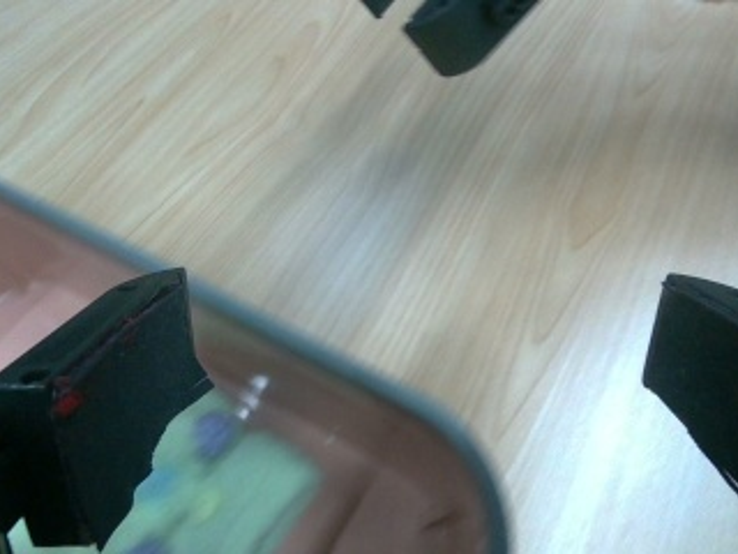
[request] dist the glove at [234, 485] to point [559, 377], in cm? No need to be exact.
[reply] Approximately 15 centimetres
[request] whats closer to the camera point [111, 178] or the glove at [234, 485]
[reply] The glove at [234, 485]
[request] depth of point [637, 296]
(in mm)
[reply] Approximately 246 millimetres
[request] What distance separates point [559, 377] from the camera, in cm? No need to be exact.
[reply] Approximately 23 centimetres
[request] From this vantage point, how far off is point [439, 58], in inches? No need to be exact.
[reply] Approximately 5 inches
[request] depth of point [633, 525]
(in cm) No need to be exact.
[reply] Approximately 20 centimetres
